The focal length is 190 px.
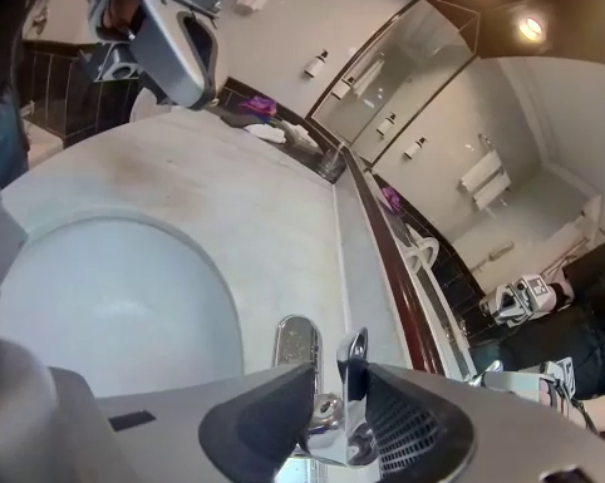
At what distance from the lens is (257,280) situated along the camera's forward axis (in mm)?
272

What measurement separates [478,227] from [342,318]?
1.791 meters

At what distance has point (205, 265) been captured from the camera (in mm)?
247

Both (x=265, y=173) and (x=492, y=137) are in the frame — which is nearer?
(x=265, y=173)

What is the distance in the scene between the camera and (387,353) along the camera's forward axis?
19.3 cm

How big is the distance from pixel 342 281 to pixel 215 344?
0.251m

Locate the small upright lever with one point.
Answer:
(354, 354)

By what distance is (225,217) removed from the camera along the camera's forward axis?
32.9 centimetres

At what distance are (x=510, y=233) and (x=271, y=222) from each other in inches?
70.49

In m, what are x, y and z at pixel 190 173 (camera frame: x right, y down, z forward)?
(-0.224, -0.136, 0.358)

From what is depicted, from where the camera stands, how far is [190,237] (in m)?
0.264

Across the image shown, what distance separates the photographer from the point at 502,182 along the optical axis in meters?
0.986

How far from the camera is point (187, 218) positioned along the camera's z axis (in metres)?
0.284

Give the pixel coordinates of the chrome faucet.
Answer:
[329,428]

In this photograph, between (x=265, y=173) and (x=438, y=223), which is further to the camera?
(x=438, y=223)

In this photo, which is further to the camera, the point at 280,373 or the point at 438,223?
the point at 438,223

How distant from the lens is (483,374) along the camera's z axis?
0.150m

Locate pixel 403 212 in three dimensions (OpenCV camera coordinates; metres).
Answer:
(0.801, -0.252, 1.391)

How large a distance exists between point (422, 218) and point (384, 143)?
2.332 feet
